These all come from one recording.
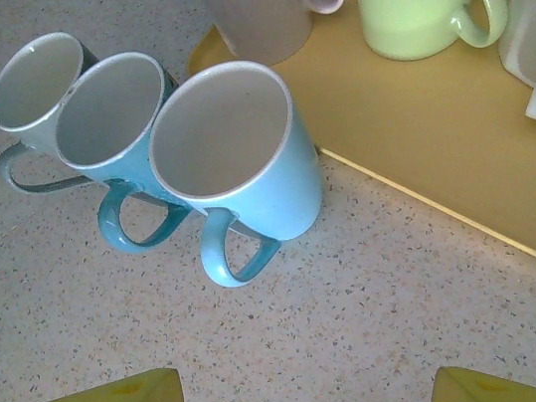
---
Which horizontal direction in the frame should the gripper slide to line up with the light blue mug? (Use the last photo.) left
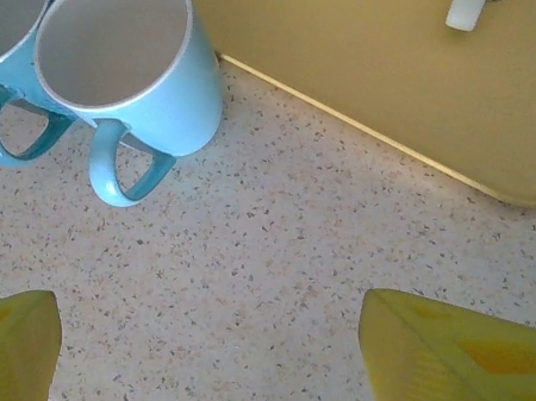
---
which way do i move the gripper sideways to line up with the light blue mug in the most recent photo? left
